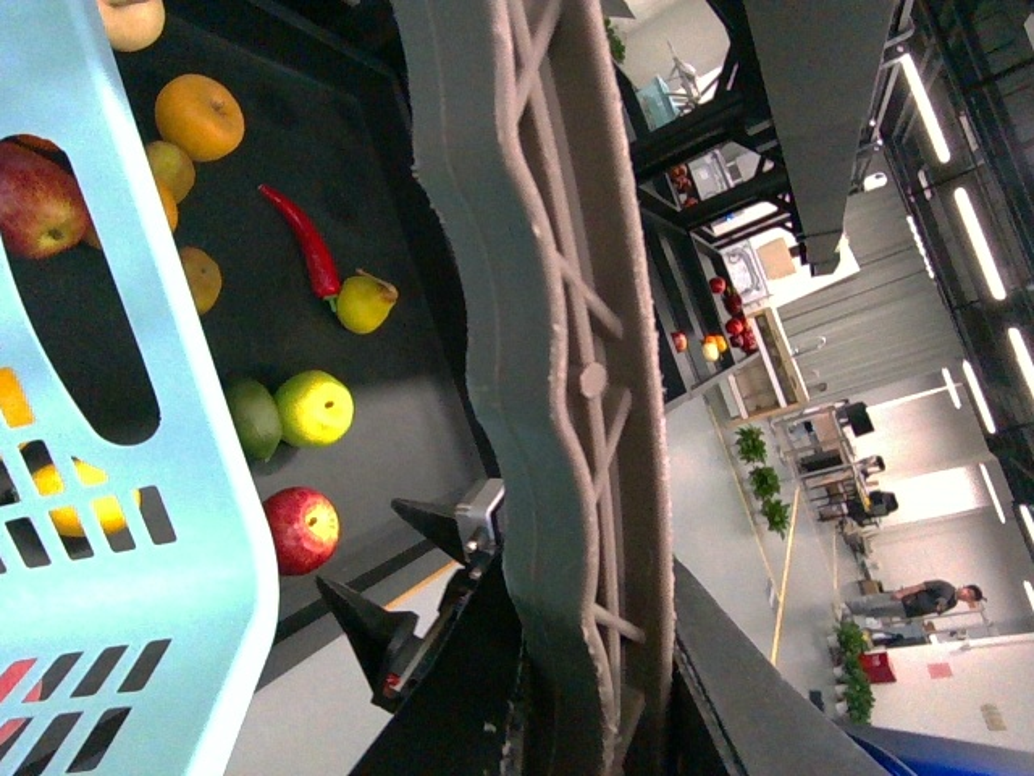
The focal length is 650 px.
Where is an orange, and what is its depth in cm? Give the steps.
Position in the image: (199, 117)
Edges: (179, 146), (222, 85)
Span in pixels = sqrt((222 - 179)^2 + (146 - 85)^2) = 75 px
True span: about 7.7 cm
Depth = focal length * true span / span in pixels = 650 * 7.7 / 75 = 66.7 cm
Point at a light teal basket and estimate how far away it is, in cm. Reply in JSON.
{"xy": [146, 637], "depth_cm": 22.0}
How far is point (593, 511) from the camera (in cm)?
6.3
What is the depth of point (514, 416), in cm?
6.4
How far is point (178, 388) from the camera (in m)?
0.213
